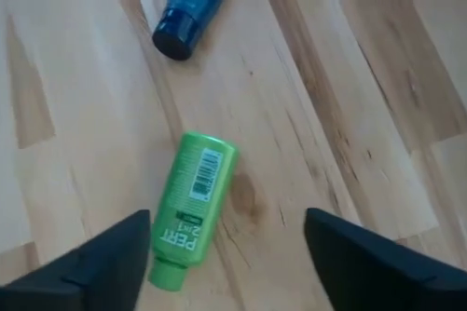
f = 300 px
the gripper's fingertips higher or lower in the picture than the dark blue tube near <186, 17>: lower
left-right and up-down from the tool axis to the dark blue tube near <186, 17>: left by 0.022 meters, up by 0.079 meters
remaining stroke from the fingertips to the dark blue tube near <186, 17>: 0.122 meters
